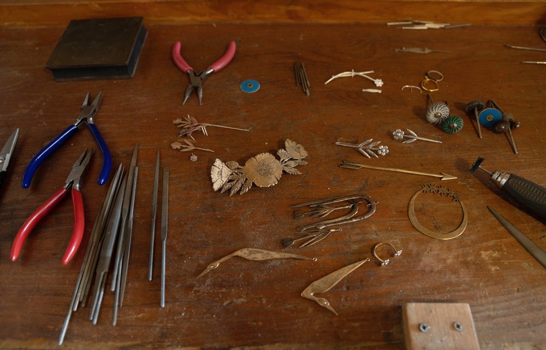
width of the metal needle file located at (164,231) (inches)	0.2
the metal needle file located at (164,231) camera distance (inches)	14.0
